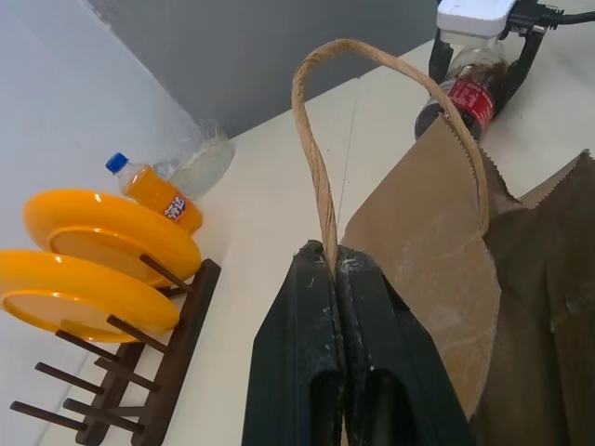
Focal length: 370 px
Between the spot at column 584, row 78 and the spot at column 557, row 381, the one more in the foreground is the spot at column 557, row 381.
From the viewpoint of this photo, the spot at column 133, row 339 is 15.4 in away.
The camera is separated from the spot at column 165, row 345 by 15.6 in.
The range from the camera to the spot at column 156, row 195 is 19.4 in.
